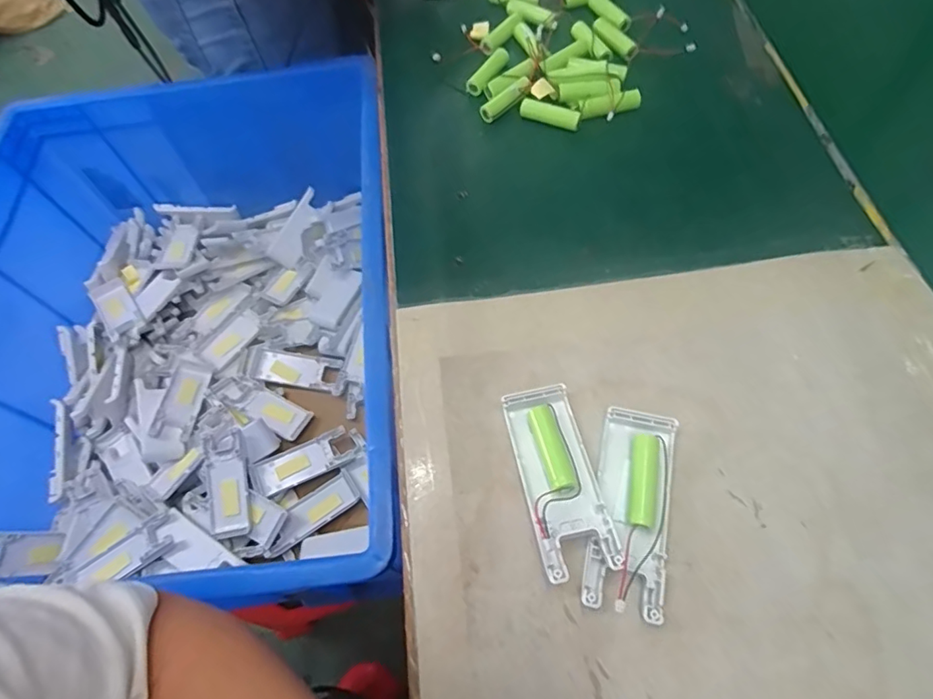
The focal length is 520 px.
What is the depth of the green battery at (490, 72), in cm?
44.0
